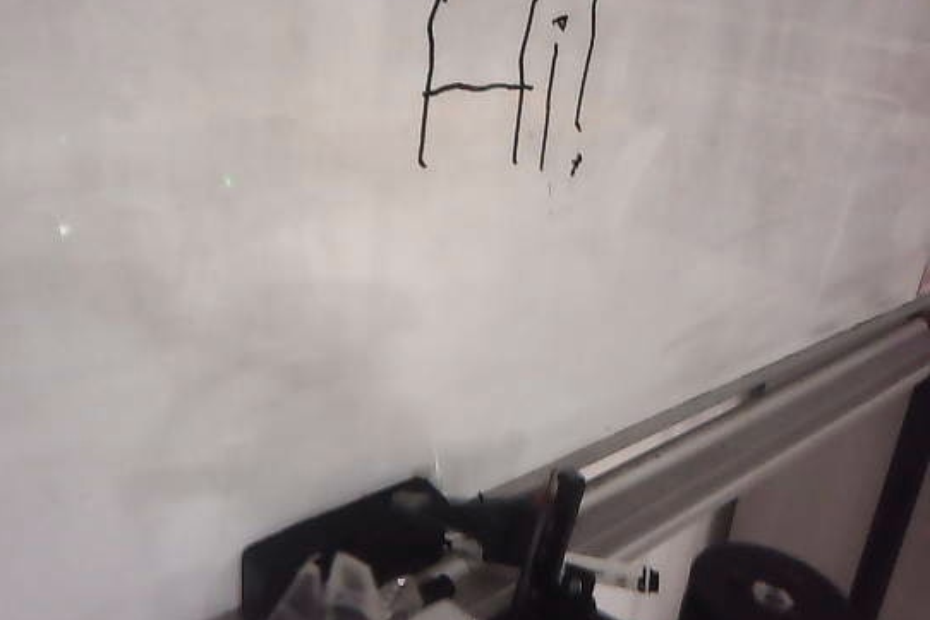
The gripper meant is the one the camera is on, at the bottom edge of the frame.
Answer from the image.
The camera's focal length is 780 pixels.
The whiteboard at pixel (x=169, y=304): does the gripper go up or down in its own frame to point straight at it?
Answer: Down.
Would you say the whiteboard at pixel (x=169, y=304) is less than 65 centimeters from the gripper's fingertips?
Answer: Yes.
